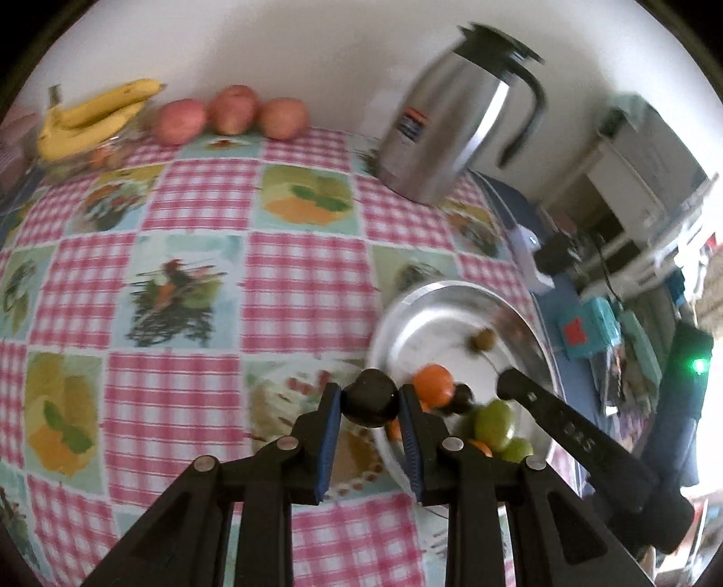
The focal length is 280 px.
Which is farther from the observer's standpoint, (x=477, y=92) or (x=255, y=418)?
(x=477, y=92)

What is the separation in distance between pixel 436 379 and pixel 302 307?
0.413 feet

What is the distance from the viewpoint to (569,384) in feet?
1.058

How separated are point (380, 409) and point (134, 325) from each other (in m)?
0.206

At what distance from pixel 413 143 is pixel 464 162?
0.244 ft

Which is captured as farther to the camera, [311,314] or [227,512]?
[311,314]

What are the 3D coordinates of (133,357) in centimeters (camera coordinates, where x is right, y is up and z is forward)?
(-18.3, -3.1, 16.0)

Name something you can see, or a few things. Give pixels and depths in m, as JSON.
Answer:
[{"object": "shiny round steel dish", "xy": [456, 293], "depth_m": 0.271}, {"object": "tabletop", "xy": [190, 406], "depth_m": 0.166}]

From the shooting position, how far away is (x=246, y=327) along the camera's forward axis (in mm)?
207

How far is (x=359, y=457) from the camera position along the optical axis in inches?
7.66

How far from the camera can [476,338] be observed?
10.82 inches

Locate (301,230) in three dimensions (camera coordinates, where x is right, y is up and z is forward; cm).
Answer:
(-6.5, 8.8, 26.4)

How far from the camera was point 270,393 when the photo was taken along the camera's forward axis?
0.193 meters

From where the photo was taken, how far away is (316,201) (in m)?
0.287

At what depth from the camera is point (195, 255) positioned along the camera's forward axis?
21.4 cm

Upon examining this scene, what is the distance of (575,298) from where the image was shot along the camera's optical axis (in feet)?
1.429

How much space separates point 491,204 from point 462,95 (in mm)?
251

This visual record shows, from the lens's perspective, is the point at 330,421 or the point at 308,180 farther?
the point at 308,180
